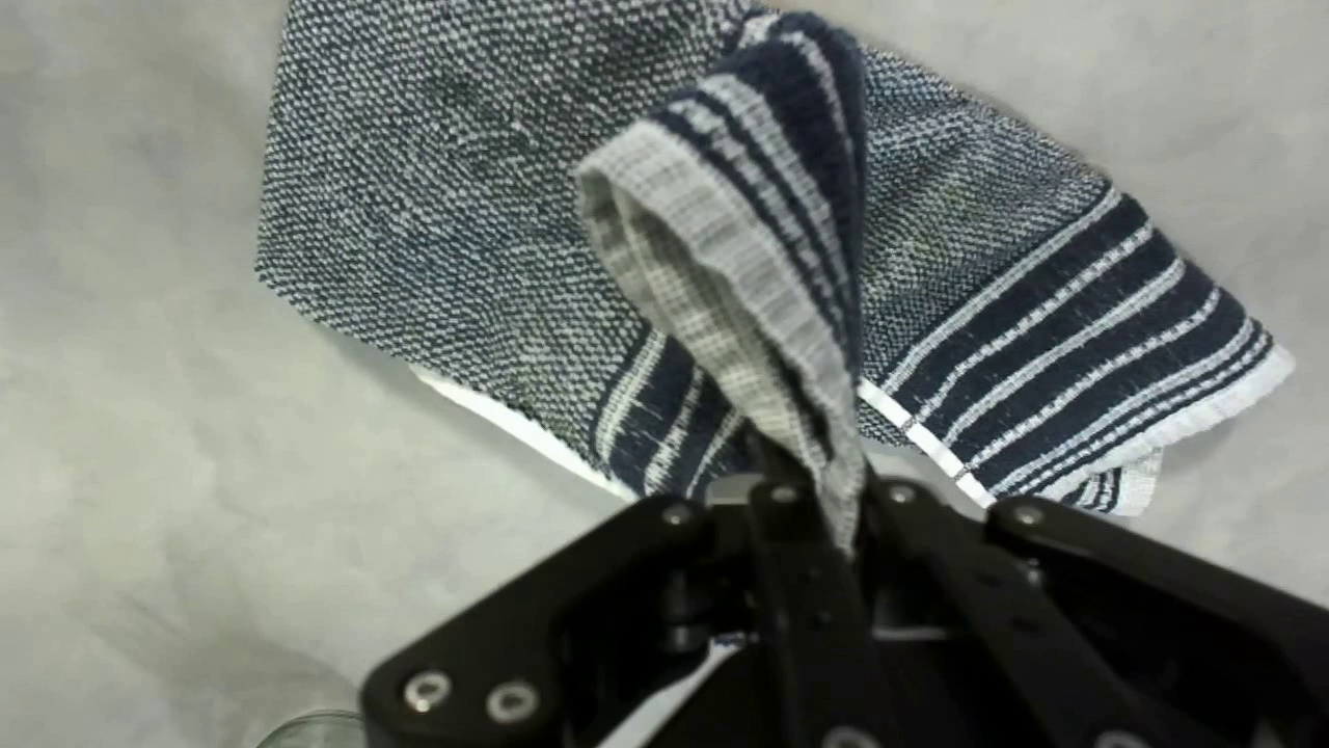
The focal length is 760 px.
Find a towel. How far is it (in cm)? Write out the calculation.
Pixel: (1008, 336)
Edge pixels: (267, 150), (1277, 382)
Size in the image = sqrt((1277 - 267)^2 + (382 - 150)^2) = 1036 px
Physical size: about 40.6 cm
Depth = focal length * physical size / size in the image = 760 * 40.6 / 1036 = 29.8 cm
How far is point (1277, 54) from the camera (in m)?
0.311
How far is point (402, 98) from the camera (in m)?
0.262
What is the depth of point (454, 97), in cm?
26.1
